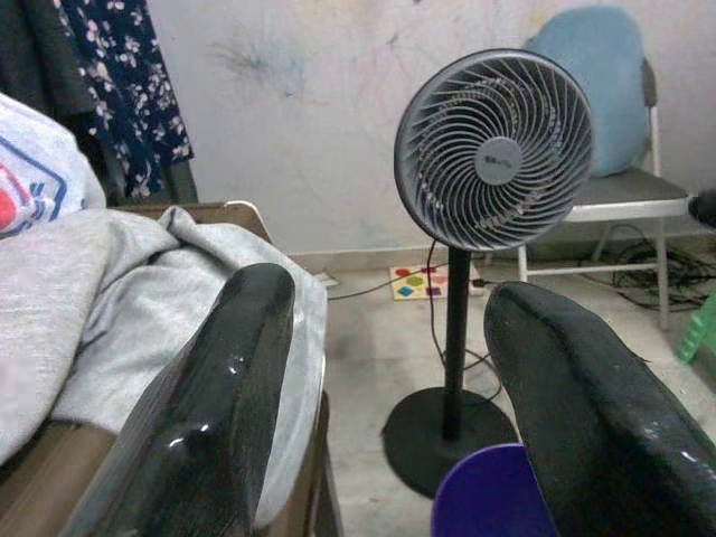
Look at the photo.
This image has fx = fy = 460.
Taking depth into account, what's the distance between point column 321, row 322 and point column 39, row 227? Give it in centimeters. 20.2 cm
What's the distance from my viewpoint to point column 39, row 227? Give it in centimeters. 27.1 cm
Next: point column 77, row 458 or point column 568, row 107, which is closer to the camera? Point column 77, row 458
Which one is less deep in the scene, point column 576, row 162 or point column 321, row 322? Point column 321, row 322
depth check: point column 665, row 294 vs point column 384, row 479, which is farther Point column 665, row 294
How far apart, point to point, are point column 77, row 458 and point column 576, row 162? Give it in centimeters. 63.0 cm
